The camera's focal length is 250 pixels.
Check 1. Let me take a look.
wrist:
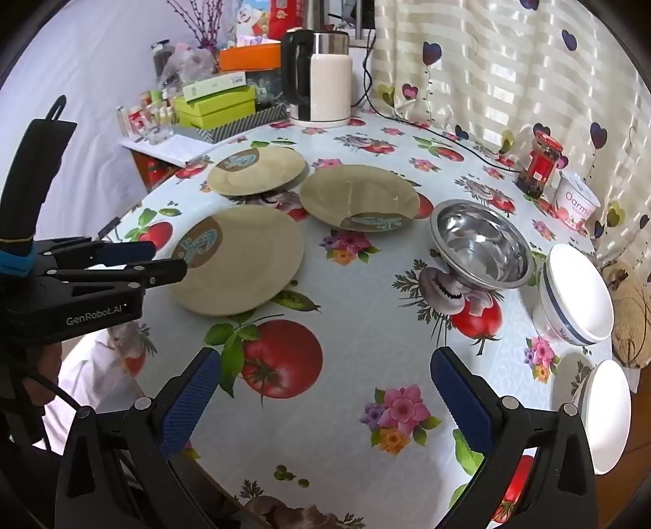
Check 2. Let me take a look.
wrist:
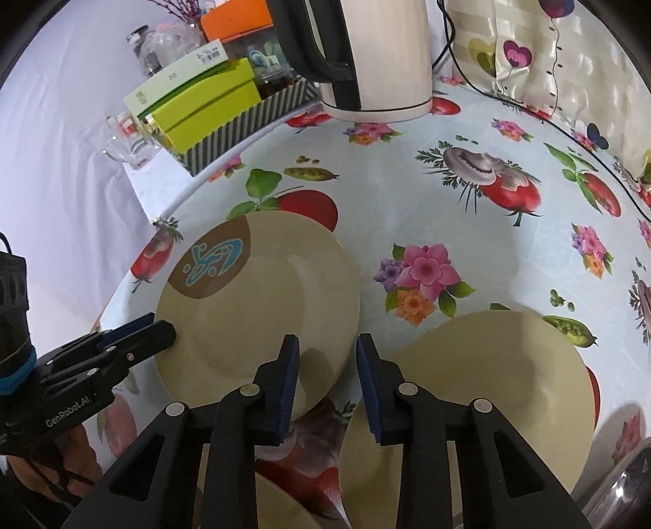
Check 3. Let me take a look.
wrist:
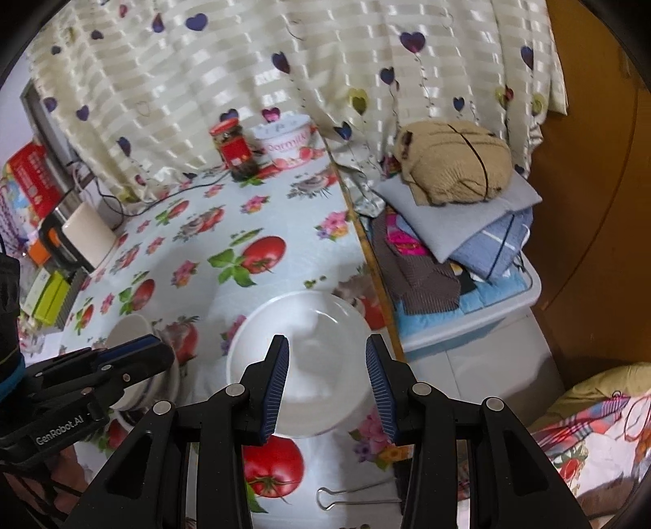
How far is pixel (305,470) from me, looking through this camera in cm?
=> 16.2 centimetres.
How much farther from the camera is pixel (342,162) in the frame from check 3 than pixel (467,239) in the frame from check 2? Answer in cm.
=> 42.6 centimetres.
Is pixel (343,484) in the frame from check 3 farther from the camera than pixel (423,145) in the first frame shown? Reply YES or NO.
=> NO.
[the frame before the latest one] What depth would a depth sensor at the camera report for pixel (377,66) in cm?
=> 18.0 centimetres.
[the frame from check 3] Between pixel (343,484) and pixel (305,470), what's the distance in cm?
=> 3.4 centimetres.
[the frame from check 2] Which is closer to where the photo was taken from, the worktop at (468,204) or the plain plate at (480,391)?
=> The plain plate.
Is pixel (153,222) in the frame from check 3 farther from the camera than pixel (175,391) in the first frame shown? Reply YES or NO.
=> YES.
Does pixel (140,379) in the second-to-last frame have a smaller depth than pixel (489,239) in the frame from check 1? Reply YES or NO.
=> YES.
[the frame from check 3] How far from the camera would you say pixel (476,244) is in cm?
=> 48.2 centimetres.
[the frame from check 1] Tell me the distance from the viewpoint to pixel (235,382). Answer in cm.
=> 17.6 centimetres.
